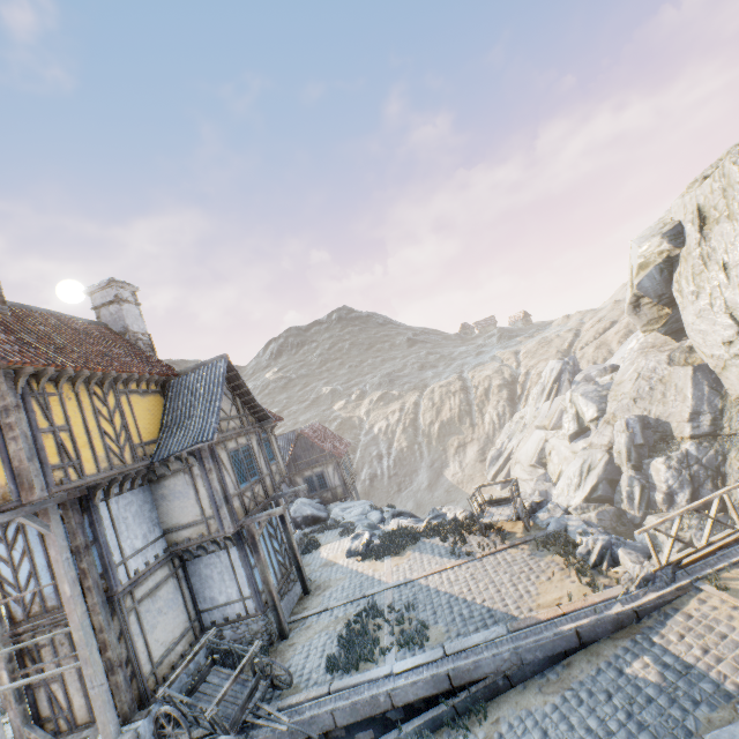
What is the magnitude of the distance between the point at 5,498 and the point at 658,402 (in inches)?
1430

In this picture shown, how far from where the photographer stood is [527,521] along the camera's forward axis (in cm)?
1389

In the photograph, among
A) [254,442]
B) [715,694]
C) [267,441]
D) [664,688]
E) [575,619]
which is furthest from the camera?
[267,441]

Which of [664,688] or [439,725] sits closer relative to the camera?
[664,688]

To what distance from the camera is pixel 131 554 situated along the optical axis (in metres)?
10.6

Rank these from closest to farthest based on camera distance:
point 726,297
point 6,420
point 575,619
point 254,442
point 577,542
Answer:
point 6,420, point 575,619, point 577,542, point 254,442, point 726,297

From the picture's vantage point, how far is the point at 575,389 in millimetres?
37094

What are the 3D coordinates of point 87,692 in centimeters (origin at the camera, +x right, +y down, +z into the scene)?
(-734, 839, 960)

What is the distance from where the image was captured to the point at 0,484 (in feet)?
26.6

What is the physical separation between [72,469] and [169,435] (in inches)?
139

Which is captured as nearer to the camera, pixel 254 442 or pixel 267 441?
pixel 254 442

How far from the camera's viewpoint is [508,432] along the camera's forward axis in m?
48.7

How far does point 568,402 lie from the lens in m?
36.7

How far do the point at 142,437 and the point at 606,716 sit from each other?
1358cm

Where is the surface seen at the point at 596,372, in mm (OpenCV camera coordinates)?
(23200, 295, 37781)

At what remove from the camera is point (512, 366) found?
66875 millimetres

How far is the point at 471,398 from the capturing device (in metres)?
62.6

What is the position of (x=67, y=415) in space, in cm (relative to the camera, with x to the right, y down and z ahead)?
(-769, 116, 941)

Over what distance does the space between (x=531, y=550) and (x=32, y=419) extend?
14.6m

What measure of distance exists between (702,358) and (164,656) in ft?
115

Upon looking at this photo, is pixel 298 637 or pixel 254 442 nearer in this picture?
pixel 298 637

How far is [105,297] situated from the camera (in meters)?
15.4

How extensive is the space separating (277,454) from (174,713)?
11.8 m
